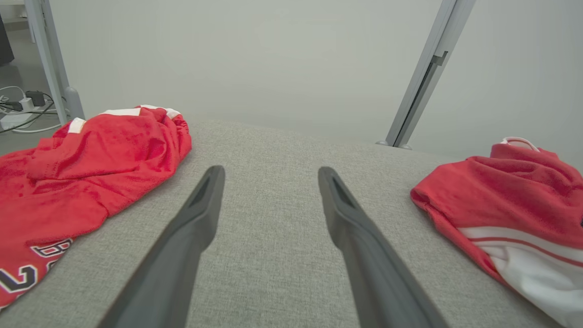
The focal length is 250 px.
Input: How much deeper does the surface at (78, 173) sit in the image than the surface at (331, 185) (cm)? Reply in plain English.
Output: Around 11.6 cm, I think.
Input: How much deeper does the surface at (417, 117) sit in the image than the surface at (380, 43) (cm)? Reply in plain English.
Output: Around 9.6 cm, I think.
Input: How much deeper does the surface at (363, 33) sit in the image than the surface at (508, 151) (cm)? Reply in plain English.
Output: Around 33.1 cm, I think.
Input: depth from camera for the garment seen at (513, 184)
I need it in cm. Reply in plain English.
Output: Estimated at 22.8 cm.
Input: How far is it from the surface at (331, 185) over to the garment seen at (513, 184) (cm)? Reply in plain English.
Output: It comes to 23.0 cm.
